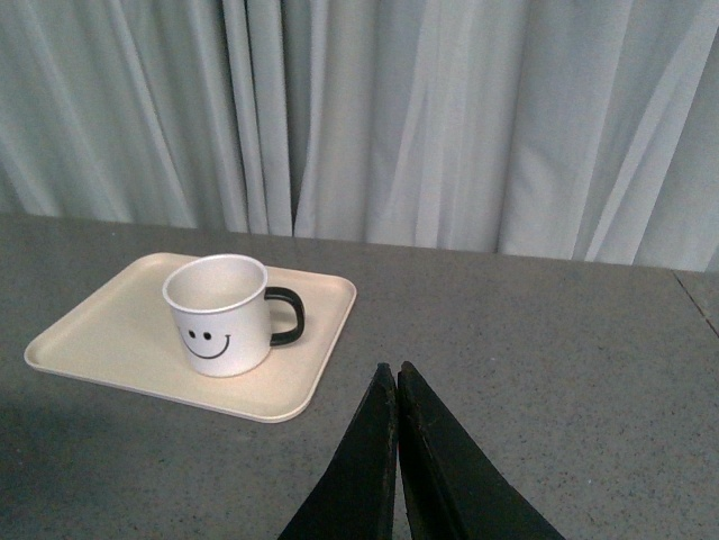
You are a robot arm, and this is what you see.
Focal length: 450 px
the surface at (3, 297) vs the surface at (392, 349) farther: the surface at (3, 297)
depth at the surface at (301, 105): 581 millimetres
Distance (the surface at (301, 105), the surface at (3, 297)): 451 millimetres
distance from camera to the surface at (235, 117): 609 millimetres
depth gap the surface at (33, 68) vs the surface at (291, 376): 193 millimetres
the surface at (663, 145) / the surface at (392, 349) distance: 378 millimetres
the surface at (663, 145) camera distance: 495 millimetres
